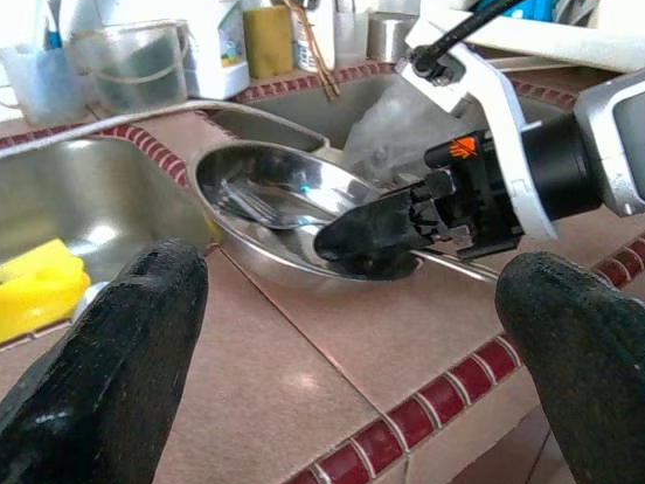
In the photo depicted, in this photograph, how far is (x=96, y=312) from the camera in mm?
69

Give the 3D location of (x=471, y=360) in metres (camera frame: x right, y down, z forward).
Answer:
(0.074, 0.059, 0.234)

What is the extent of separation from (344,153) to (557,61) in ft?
1.062

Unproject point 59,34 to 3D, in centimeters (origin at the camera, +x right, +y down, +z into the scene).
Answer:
(-27.8, -21.9, 48.6)

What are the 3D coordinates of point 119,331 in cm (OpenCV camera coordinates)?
(-2.9, 1.3, 6.6)

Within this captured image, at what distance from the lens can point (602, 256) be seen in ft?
0.990

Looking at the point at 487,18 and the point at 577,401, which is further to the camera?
the point at 487,18

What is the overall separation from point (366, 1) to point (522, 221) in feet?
2.072

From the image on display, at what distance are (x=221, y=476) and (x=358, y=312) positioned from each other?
11.0 centimetres

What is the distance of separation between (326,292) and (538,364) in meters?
0.161

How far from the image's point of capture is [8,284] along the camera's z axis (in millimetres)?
445

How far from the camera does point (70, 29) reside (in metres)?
0.541

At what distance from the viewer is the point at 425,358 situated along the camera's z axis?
9.21 inches

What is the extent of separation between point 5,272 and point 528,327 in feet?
1.853

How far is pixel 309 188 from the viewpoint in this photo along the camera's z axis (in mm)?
332

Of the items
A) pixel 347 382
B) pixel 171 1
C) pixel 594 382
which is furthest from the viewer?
pixel 171 1

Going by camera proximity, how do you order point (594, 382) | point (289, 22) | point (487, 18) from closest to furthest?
point (594, 382) < point (487, 18) < point (289, 22)

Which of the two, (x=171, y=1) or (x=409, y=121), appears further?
(x=409, y=121)

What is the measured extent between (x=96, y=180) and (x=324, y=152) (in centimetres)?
32.1

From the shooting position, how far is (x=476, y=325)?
0.251 metres

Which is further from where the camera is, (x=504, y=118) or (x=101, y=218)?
(x=101, y=218)

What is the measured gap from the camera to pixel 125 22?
57.3 cm

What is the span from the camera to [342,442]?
19.8cm
